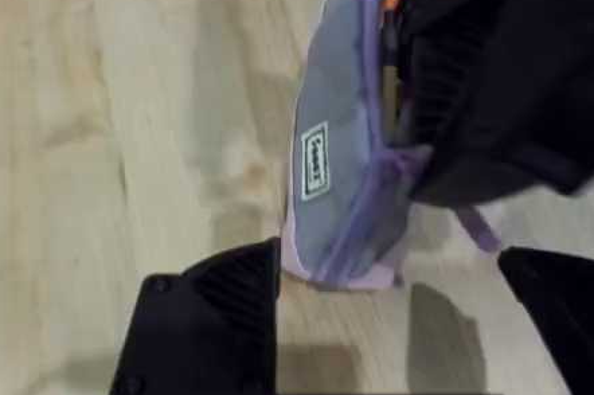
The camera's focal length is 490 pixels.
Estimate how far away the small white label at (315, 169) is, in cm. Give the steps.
Real size ≈ 3.8 cm
Edge pixels: (315, 126), (315, 196)
Size in pixels = 196 − 126 = 70 px
Depth = focal length × real size / size in pixels = 490 × 3.8 / 70 = 26.6 cm
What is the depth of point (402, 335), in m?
0.30
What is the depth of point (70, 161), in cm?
32.2
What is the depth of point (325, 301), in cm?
30.0
